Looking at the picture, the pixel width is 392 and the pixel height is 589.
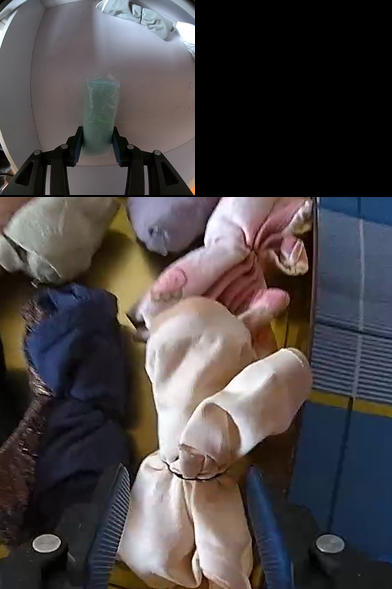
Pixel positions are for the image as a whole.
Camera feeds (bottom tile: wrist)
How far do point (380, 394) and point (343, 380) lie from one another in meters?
0.026

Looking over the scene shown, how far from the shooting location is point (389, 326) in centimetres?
22.1

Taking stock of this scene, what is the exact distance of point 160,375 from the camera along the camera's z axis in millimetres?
147

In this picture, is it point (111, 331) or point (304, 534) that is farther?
point (111, 331)

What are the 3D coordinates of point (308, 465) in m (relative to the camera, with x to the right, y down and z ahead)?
(0.062, 0.040, 0.198)

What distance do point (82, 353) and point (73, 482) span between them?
6.0 centimetres

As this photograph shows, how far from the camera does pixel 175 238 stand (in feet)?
0.676

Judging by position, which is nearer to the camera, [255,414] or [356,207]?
[255,414]

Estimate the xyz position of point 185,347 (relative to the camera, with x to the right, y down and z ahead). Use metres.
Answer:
(-0.004, -0.018, 0.144)

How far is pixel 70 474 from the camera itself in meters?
0.154

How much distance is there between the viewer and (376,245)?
24.3cm

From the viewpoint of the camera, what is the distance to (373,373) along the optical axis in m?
0.212

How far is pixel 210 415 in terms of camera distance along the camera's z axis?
0.435ft

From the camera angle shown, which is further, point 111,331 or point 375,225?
point 375,225

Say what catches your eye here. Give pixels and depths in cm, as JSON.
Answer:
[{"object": "yellow-lined box", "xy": [111, 266], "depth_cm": 23.8}]

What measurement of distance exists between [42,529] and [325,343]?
19.0 cm

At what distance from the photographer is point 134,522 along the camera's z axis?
0.510ft

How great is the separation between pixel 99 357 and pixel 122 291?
0.074 meters
